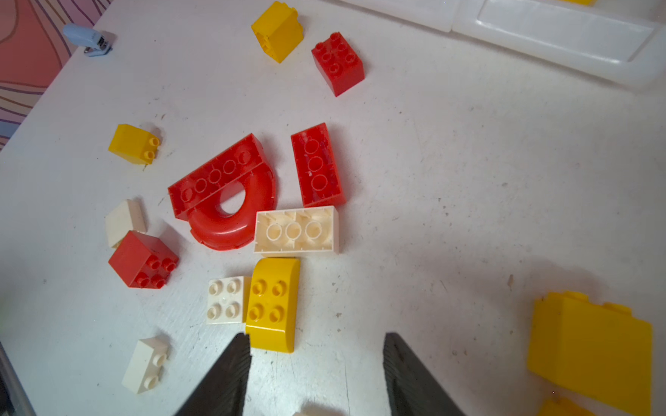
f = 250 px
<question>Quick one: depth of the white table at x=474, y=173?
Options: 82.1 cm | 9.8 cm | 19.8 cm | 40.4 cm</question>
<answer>19.8 cm</answer>
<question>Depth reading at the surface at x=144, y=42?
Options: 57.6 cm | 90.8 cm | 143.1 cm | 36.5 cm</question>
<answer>36.5 cm</answer>
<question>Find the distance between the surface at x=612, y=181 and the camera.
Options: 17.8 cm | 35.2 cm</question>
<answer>17.8 cm</answer>
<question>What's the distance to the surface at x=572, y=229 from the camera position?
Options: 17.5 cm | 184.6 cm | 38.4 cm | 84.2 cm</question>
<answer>17.5 cm</answer>
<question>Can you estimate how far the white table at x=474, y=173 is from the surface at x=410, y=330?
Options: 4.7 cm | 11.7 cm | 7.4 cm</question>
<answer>11.7 cm</answer>
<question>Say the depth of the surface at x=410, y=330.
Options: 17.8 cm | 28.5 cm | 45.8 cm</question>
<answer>17.8 cm</answer>
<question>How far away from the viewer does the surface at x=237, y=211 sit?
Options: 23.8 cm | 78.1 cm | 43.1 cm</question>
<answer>23.8 cm</answer>
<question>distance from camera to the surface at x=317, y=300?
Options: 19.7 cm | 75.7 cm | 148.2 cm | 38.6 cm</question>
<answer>19.7 cm</answer>
